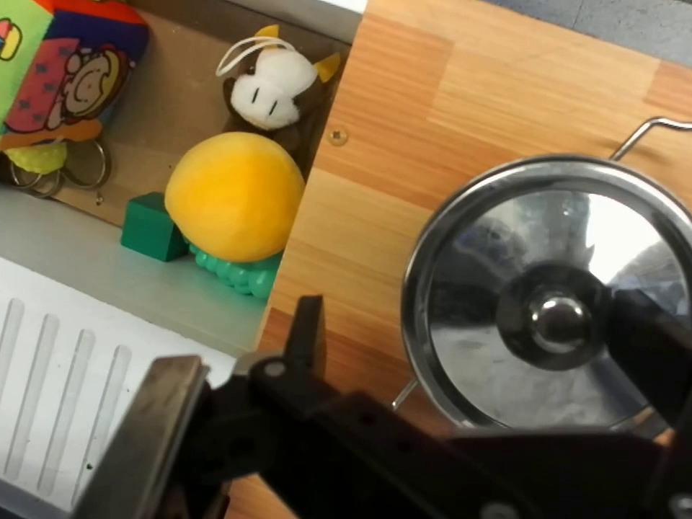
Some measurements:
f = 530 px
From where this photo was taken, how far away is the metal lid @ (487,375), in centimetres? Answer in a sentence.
The range from the camera to the metal lid @ (487,375) is 16.2 centimeters.
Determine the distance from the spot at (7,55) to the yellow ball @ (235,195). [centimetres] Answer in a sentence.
From the spot at (7,55) to the yellow ball @ (235,195) it is 12.1 centimeters.
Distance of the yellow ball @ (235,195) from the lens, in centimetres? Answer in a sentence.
The distance between the camera and the yellow ball @ (235,195) comes out to 25.0 centimeters.
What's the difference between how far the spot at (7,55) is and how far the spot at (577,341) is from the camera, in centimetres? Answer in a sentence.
The extra depth of the spot at (7,55) over the spot at (577,341) is 10.3 centimeters.
